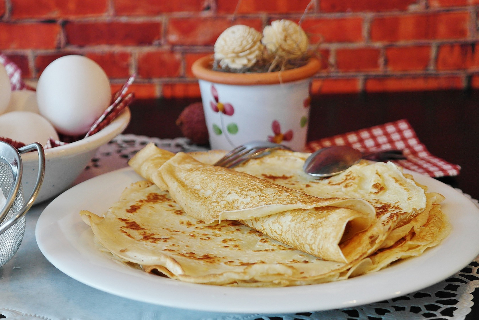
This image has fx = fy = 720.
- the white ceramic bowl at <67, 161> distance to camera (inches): 19
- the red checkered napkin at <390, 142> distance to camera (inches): 25
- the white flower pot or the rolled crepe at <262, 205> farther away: white flower pot
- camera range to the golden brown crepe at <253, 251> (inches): 17
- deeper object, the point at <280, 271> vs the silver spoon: silver spoon
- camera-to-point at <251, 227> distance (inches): 17
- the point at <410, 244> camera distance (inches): 16
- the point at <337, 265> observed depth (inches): 15
